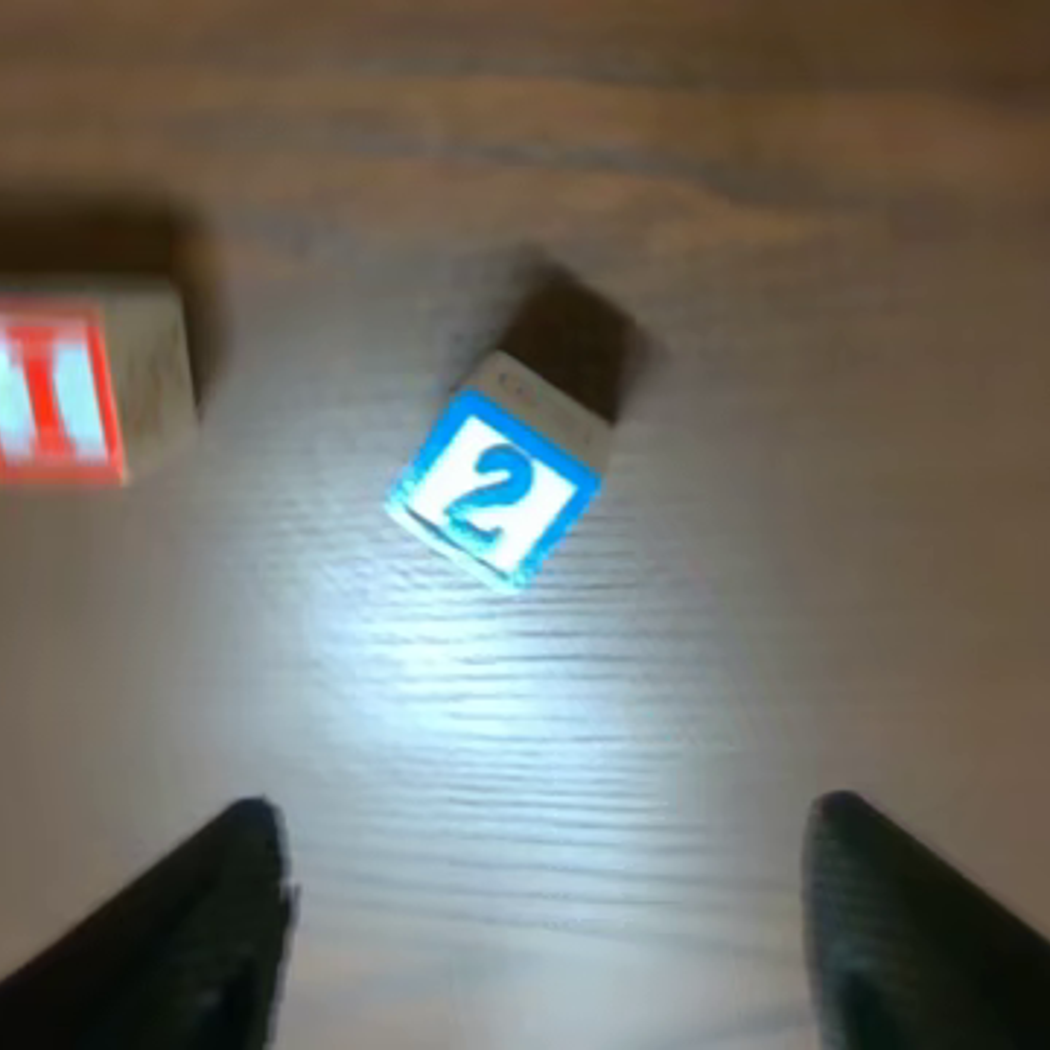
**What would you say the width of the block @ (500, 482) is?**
roughly 2.9 cm

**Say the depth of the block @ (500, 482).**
roughly 16.4 cm

